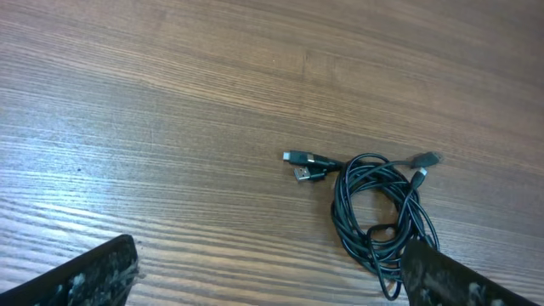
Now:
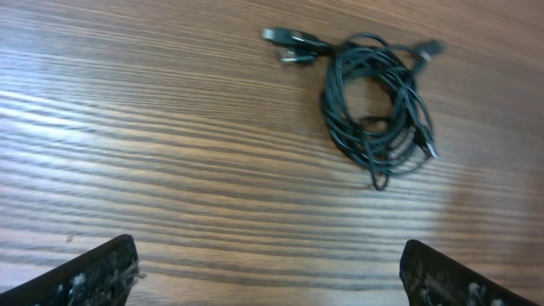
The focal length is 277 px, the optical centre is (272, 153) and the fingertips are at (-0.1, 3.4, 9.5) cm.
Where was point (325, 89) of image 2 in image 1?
[336, 201]
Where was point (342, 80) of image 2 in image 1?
[350, 194]
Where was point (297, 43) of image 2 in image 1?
[309, 163]
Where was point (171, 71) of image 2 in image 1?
[206, 190]
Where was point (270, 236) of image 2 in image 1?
out of view
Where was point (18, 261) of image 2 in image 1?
out of view
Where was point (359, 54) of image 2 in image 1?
[364, 170]
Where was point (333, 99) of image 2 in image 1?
[343, 212]
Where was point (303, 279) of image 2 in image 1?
out of view
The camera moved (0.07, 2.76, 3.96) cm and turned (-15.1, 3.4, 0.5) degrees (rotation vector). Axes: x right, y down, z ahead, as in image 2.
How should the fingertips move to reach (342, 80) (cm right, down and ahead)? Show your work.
Same point in image 1: (350, 194)
Lens distortion: small
Without the rotation = (350, 194) rotated by (15.1, -3.4, -0.5) degrees = (332, 120)
Disparity in y = 120 - 80 = 40 px
Pixels from centre = 120 - 153 = -33 px
Depth = (focal length * move down - pixels from centre * move ahead) / disparity = (277 * 2.76 - (-33) * 3.96) / 40 = (764.52 - (-130.68)) / 40 = 895.2 / 40 = 22.4 cm
Right of the camera = (x - centre x) * depth / focal length = (342 - 272) * 22.4 / 277 = 5.7 cm
Down from the camera = (y - centre y) * depth / focal length = (80 - 153) * 22.4 / 277 = -5.9 cm
Offset = (right, down, depth) - fingertips = (5.7, -5.9, 22.4) - (-0.1, 3.4, 9.5) = (5.8, -9.3, 12.9) cm
Would the fingertips close on that exact spot? no
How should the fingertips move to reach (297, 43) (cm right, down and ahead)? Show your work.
Same point in image 1: (309, 163)
Lens distortion: small
Without the rotation = (309, 163) rotated by (15.1, -3.4, -0.5) degrees = (293, 89)
Disparity in y = 89 - 43 = 46 px
Pixels from centre = 89 - 153 = -64 px
Depth = (focal length * move down - pixels from centre * move ahead) / disparity = (277 * 2.76 - (-64) * 3.96) / 46 = (764.52 - (-253.44)) / 46 = 1017.96 / 46 = 22.1 cm
Right of the camera = (x - centre x) * depth / focal length = (297 - 272) * 22.1 / 277 = 2.0 cm
Down from the camera = (y - centre y) * depth / focal length = (43 - 153) * 22.1 / 277 = -8.8 cm
Offset = (right, down, depth) - fingertips = (2.0, -8.8, 22.1) - (-0.1, 3.4, 9.5) = (2.1, -12.2, 12.6) cm
Would the fingertips close on that exact spot? no
